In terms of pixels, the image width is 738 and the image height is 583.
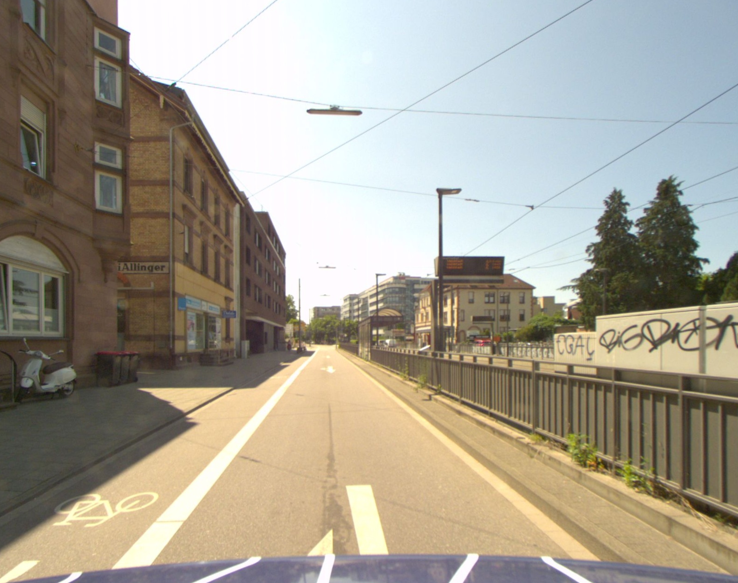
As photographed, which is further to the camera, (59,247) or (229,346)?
(229,346)

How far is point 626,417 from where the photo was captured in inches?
143

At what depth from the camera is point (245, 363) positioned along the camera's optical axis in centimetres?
2754

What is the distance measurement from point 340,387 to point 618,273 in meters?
37.5

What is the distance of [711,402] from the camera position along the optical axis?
2.94m

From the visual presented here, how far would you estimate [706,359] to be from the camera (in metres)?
2.98

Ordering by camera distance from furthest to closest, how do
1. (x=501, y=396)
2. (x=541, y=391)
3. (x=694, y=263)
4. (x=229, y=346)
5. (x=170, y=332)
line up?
(x=694, y=263) → (x=229, y=346) → (x=170, y=332) → (x=501, y=396) → (x=541, y=391)

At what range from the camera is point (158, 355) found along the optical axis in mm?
19115

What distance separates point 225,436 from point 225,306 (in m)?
23.7

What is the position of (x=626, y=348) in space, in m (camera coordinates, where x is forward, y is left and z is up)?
(3.78, -2.15, -0.50)

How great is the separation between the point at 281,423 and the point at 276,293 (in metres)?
51.5

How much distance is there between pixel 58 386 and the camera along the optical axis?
8972 mm

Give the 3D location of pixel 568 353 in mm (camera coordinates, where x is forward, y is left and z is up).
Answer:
(4608, -2060, -678)

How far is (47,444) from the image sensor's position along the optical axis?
19.2 feet

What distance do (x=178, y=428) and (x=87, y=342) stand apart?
20.9ft

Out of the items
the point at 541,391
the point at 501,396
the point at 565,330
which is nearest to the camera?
the point at 541,391

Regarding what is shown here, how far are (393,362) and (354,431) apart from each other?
8703 millimetres

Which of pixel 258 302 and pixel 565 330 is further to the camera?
pixel 565 330

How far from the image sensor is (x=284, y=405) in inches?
406

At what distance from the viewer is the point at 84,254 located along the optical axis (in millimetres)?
11972

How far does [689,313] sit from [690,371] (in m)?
45.9

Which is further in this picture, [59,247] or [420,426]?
[59,247]

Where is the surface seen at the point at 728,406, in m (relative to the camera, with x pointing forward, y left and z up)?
(2.78, -2.22, -0.73)
